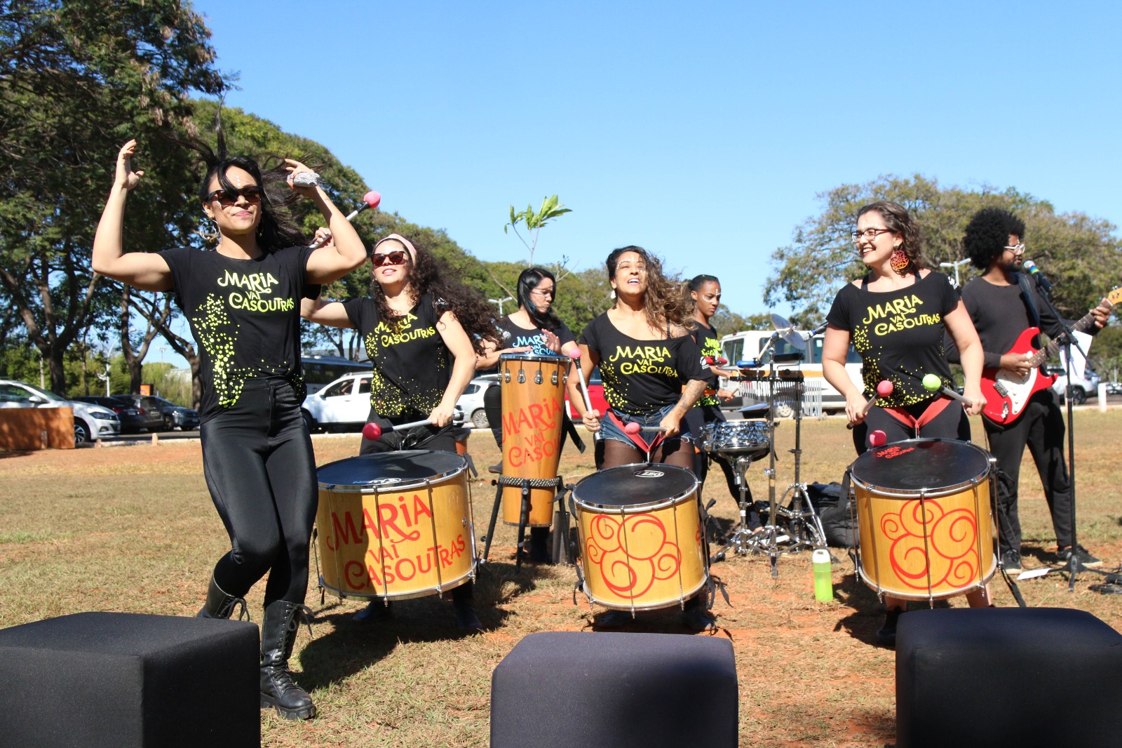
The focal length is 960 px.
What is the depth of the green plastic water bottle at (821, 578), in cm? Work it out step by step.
Edge pixels: (820, 548), (824, 601)
Physical span ≈ 31.6 cm
Apparent span = √((824 - 820)² + (601 - 548)²) = 53 px
Depth = focal length · physical span / apparent span = 960 · 31.6 / 53 = 572.4 cm
